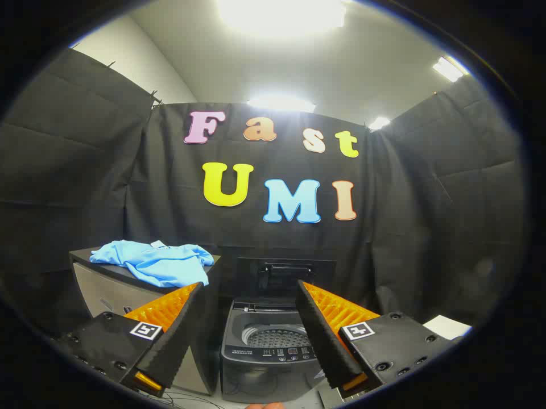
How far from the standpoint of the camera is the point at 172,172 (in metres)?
1.015

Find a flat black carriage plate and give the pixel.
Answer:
[99,343]

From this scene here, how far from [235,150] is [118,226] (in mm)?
933

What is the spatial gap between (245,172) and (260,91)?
85.78 inches

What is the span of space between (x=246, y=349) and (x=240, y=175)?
3.483 ft

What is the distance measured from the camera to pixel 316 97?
2.401 m

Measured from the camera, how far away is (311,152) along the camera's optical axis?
1.232 meters

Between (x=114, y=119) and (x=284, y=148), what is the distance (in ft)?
3.779

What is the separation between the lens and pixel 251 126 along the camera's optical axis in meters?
1.229

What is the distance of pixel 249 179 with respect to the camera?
117.0cm

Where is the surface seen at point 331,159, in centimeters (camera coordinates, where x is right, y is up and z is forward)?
(41.3, 36.0, 123.4)

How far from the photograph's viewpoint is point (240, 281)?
58.9cm

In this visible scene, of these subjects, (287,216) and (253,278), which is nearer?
(253,278)

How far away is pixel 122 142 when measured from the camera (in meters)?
0.801

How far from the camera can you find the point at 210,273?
1.335ft

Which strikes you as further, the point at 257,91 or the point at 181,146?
the point at 257,91

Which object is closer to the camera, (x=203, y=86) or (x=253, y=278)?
(x=253, y=278)

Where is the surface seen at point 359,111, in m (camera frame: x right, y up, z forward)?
(1.479, 1.784, 2.510)
